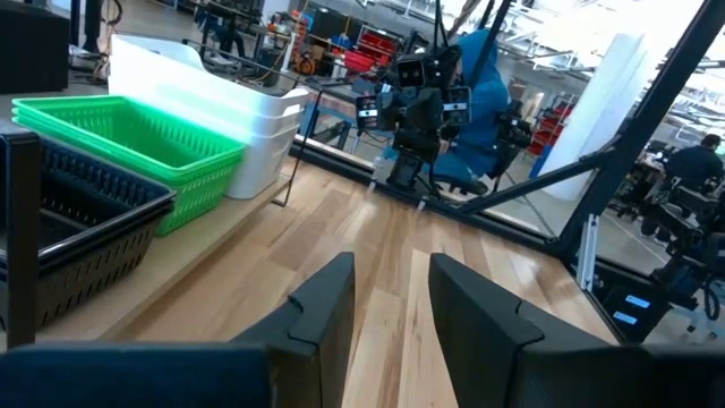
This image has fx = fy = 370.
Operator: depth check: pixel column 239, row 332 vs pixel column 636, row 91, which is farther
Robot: Pixel column 636, row 91.
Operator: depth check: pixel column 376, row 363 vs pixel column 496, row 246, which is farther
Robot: Pixel column 496, row 246.
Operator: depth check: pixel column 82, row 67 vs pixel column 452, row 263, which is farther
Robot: Pixel column 82, row 67.
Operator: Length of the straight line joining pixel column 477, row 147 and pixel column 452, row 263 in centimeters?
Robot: Approx. 65.8 cm.
